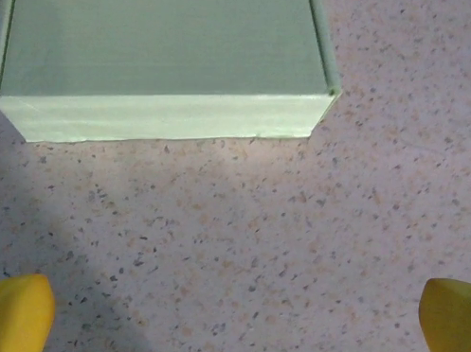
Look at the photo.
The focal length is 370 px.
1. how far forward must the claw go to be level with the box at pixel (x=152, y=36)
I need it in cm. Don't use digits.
ten centimetres
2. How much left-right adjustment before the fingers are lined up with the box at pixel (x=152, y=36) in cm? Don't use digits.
left by four centimetres
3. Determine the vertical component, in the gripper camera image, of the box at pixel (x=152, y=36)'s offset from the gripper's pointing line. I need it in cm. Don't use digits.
up by five centimetres
